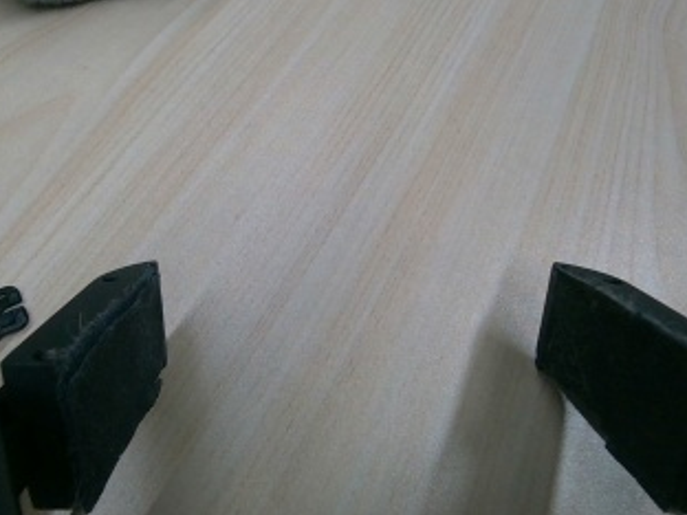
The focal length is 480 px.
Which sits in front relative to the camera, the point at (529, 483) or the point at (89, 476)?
The point at (89, 476)
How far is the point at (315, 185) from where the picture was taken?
About 12.5 centimetres
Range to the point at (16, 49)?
About 14.2 centimetres
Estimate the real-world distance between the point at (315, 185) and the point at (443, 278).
About 4.0 centimetres
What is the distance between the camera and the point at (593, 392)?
About 8.1 centimetres
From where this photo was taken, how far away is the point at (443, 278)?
About 11.5 centimetres
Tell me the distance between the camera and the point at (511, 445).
About 9.9 centimetres
